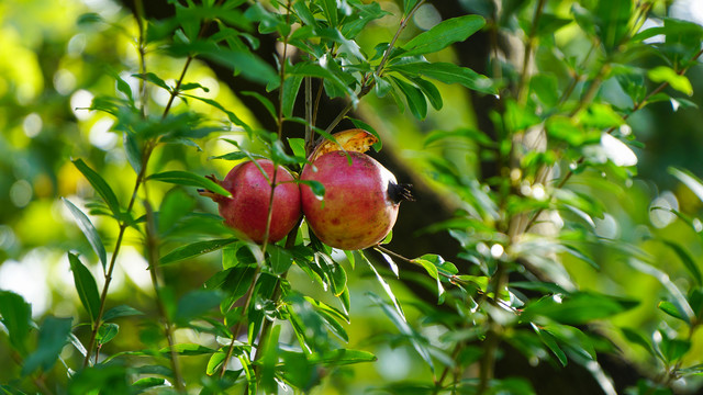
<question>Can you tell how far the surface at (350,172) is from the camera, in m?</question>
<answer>Approx. 0.704 metres</answer>
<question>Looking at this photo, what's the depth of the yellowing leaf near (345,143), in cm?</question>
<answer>Approx. 75.7 centimetres</answer>
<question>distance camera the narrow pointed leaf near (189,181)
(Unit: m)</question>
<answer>Approx. 0.676 metres</answer>
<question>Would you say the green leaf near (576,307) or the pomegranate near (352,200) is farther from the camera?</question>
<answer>The pomegranate</answer>
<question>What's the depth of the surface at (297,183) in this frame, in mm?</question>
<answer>Approx. 717 millimetres</answer>
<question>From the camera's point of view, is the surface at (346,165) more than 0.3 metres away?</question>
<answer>Yes</answer>
